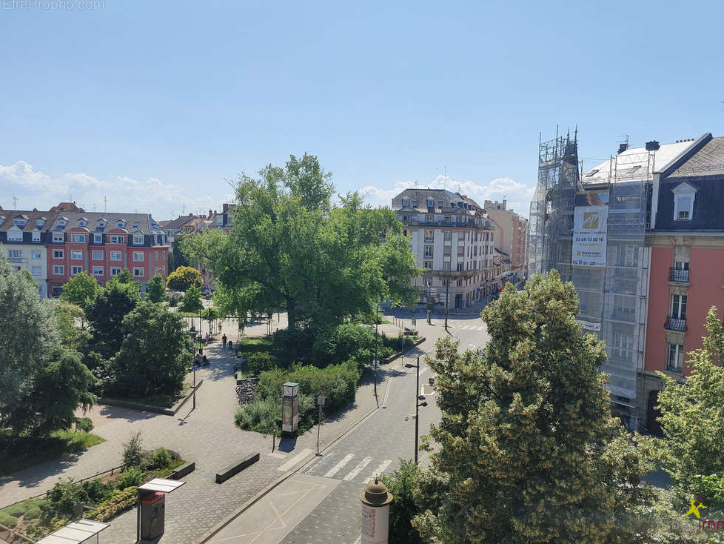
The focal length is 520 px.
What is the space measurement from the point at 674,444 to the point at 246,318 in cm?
3362

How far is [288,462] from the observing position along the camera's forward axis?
933 inches

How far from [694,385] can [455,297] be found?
57305 millimetres

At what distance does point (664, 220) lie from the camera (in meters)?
29.2

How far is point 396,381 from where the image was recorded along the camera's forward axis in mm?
38137

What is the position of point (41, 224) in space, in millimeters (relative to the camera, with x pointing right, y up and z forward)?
(-44928, 6688, 73825)

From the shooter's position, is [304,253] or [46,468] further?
[304,253]

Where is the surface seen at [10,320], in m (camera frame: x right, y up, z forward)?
(-15.87, -2.20, 23.76)

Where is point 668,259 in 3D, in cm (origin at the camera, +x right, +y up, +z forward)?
(1725, 68, 2906)

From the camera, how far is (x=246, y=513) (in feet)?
62.9

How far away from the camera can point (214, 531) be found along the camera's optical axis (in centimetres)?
1775

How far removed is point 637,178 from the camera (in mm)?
29939

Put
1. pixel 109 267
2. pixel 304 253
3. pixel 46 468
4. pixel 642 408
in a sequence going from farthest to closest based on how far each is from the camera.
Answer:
pixel 109 267 → pixel 304 253 → pixel 642 408 → pixel 46 468

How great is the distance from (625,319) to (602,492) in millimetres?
21094

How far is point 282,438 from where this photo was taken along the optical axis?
26518 millimetres

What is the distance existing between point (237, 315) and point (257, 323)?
765 inches

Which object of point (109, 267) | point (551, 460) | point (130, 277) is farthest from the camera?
point (109, 267)

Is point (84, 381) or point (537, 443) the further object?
point (84, 381)

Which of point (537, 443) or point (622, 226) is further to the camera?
point (622, 226)

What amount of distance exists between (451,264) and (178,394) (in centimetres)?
4905

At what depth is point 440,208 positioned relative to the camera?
7763cm

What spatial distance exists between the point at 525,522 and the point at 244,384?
23824 mm

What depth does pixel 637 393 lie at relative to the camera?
30.0 m
